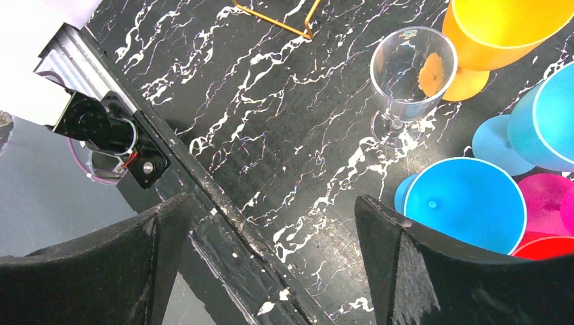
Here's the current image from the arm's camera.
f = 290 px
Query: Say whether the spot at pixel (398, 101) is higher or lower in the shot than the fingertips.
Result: The spot at pixel (398, 101) is higher in the shot.
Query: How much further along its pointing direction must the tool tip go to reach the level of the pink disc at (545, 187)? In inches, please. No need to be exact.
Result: 4 inches more.
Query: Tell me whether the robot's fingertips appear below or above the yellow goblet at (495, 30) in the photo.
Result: The robot's fingertips appear below the yellow goblet at (495, 30) in the photo.
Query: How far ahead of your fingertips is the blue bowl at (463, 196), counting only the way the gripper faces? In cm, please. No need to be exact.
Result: 8 centimetres.
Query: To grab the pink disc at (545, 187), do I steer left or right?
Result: Right, judging by the image.
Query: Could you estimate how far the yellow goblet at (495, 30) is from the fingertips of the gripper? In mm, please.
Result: My estimate: 299 millimetres.
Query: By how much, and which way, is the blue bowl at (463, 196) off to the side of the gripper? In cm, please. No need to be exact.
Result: 18 centimetres to the right or so.
